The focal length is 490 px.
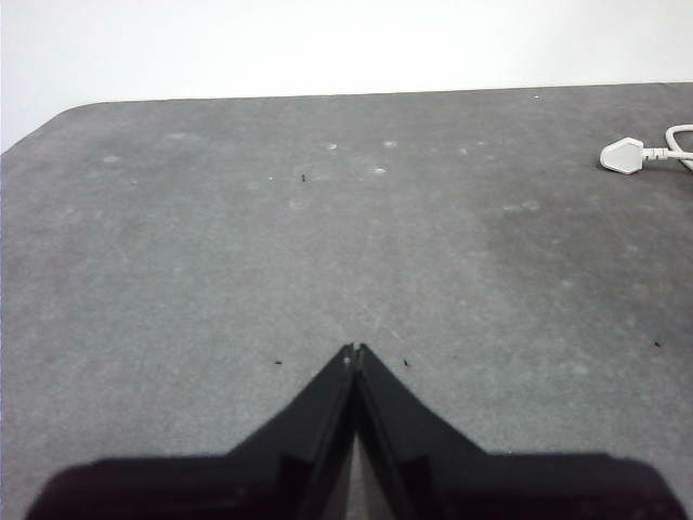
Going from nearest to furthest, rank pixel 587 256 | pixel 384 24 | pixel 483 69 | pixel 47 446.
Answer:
pixel 47 446 < pixel 587 256 < pixel 384 24 < pixel 483 69

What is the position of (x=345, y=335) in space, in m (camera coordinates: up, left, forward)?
(-0.044, 0.005, 0.291)

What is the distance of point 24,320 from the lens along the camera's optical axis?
30.8 cm

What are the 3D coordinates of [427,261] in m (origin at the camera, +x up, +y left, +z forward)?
(-0.001, -0.052, 0.352)

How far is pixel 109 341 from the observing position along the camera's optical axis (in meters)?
0.29

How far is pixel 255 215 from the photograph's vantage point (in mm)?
413

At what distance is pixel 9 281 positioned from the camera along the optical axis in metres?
0.34

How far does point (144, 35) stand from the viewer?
64.5 cm

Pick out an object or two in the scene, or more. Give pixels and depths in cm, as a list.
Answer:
- white plug (626,156): 46.2 cm

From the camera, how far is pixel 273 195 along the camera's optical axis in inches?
17.40

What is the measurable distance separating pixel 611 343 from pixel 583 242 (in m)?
0.11

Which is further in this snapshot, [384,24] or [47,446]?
[384,24]

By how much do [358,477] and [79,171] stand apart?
1.419ft

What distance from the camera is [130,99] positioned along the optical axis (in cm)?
68.5

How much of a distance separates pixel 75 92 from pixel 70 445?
599 millimetres

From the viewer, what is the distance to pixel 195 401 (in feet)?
0.83

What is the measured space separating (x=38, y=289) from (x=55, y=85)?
464 mm

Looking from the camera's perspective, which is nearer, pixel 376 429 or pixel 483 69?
pixel 376 429
